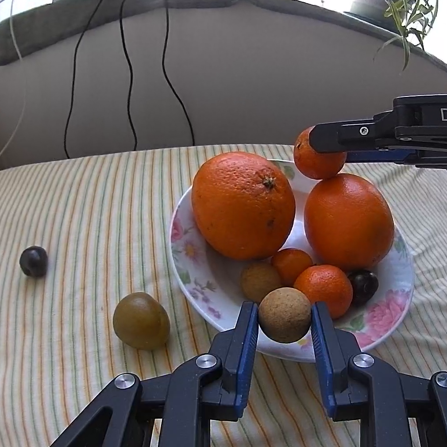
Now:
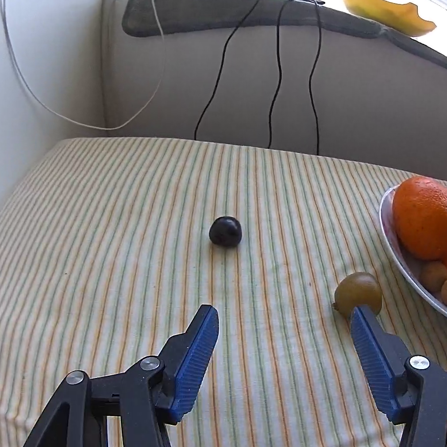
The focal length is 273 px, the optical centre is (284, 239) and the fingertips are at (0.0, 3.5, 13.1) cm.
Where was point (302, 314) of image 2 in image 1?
[91, 344]
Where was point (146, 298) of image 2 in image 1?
out of view
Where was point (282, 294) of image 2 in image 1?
[74, 323]
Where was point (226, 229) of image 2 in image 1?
[28, 261]
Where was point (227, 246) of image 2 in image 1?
[37, 276]
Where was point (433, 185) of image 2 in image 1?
[229, 162]
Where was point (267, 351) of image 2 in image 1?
[59, 383]
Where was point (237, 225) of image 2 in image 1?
[40, 253]
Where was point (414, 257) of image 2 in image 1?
[229, 258]
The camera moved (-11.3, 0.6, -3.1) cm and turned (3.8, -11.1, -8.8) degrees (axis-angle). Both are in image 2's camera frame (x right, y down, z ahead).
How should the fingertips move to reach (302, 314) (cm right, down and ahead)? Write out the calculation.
In image 1: (91, 344)
Lens distortion: too large to triangulate
Depth by eye ≈ 17.4 cm
Right of the camera ≈ 1.2 cm
Down from the camera ≈ 5.0 cm
From the fingertips = (right, down, depth) - fingertips = (1.2, 5.0, 17.4) - (0.0, 3.5, 13.1) = (1.2, 1.5, 4.3) cm
Between the fingers? no
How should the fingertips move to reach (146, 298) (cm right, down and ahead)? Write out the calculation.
In image 1: out of view, so can't triangulate
Depth by eye ≈ 15.7 cm
Right of the camera ≈ -8.9 cm
Down from the camera ≈ 3.9 cm
From the fingertips = (right, down, depth) - fingertips = (-8.9, 3.9, 15.7) - (0.0, 3.5, 13.1) = (-8.9, 0.4, 2.6) cm
Between the fingers? no
